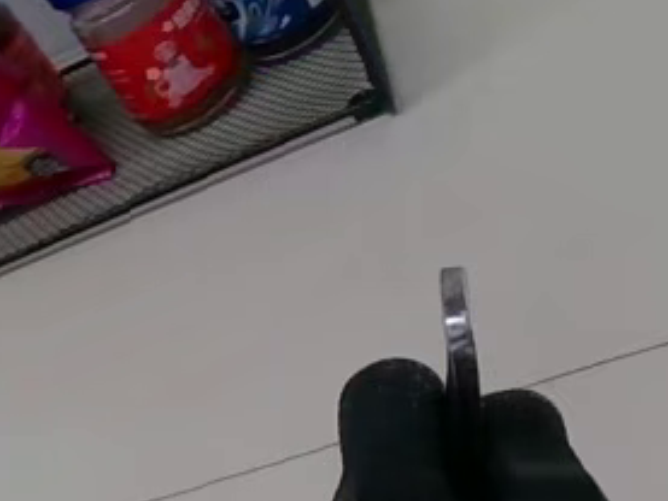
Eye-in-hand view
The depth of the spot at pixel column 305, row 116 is 40 cm.
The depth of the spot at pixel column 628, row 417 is 22 cm.
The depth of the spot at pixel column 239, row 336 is 32 cm.
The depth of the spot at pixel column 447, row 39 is 41 cm.
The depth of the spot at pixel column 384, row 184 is 35 cm.
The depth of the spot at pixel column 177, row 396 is 31 cm.
